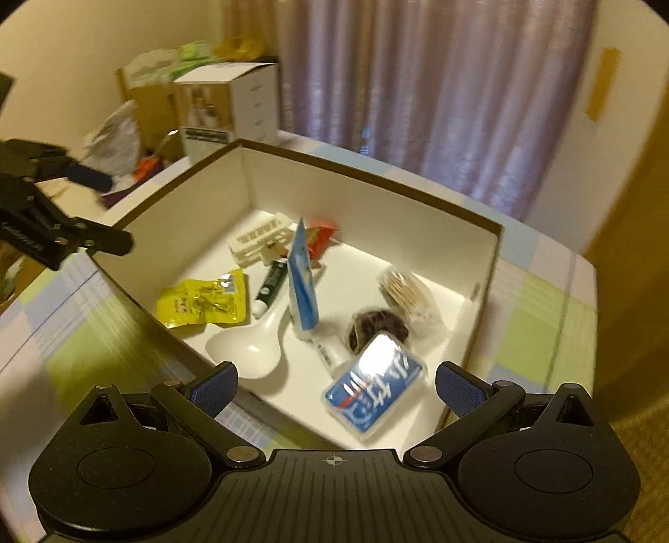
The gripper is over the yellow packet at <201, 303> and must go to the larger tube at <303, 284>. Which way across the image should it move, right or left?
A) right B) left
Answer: A)
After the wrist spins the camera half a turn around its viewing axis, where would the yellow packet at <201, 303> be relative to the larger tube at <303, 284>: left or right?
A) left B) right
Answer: B)
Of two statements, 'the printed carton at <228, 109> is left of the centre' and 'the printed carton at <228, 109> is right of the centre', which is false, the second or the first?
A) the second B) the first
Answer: A)
